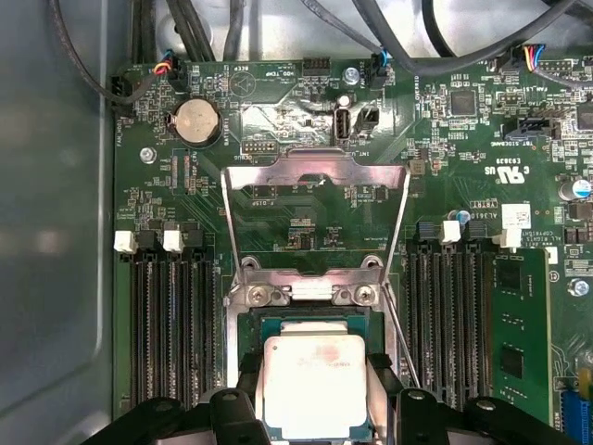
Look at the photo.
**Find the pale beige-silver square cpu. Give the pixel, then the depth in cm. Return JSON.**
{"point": [315, 384], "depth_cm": 15}

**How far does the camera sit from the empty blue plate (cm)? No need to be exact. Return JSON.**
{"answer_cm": null}

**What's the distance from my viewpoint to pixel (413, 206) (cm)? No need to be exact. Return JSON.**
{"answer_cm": 17}

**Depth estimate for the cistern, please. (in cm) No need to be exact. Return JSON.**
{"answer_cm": null}

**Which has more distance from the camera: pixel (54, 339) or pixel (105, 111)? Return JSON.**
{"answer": "pixel (105, 111)"}

